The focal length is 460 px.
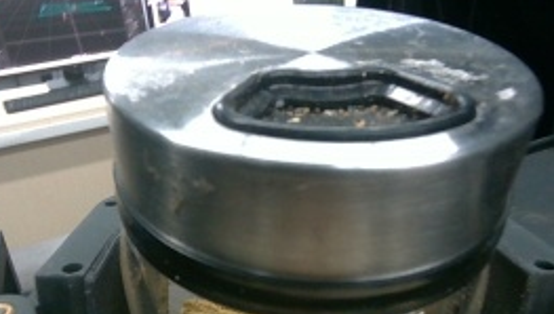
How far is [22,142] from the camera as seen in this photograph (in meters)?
1.300

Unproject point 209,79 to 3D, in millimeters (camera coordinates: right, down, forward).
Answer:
(-9, -11, 63)

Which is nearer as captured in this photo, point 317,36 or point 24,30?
point 317,36

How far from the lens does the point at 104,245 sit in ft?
0.246

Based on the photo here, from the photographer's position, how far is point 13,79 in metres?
1.768

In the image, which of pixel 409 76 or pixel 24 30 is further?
pixel 24 30

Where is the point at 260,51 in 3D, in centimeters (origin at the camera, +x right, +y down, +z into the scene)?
(-0.3, -1.6, 7.1)

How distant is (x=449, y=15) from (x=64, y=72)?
4.603 ft

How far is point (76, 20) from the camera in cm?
175.8

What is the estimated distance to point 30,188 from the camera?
1.356 metres

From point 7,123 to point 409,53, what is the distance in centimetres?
153.3

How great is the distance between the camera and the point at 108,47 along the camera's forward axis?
184.7 cm

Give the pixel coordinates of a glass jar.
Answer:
[310,247]

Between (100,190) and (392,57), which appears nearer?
(392,57)

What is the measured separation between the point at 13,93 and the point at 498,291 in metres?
1.913

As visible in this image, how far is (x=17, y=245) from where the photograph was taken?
139.4 centimetres

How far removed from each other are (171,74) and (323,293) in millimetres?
35

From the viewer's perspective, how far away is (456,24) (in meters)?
1.344
